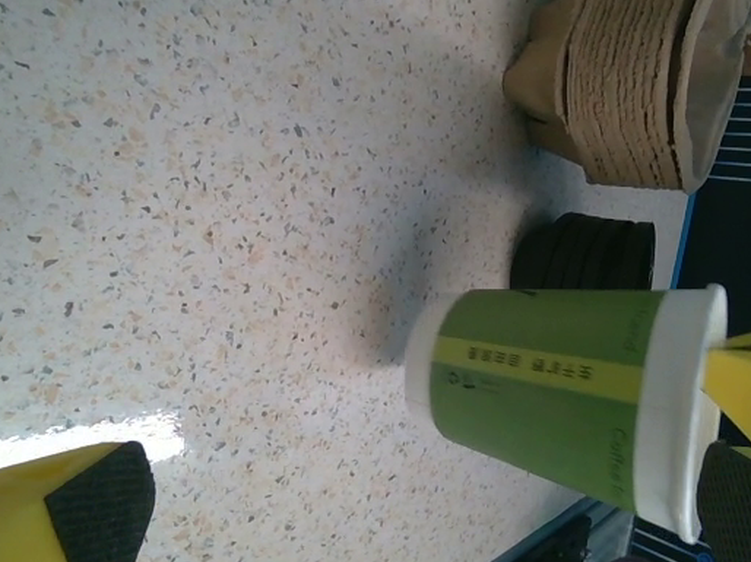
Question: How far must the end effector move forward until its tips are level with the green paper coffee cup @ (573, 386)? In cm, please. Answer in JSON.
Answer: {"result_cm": 8.0}

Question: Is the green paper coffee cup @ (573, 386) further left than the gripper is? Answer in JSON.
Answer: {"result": false}

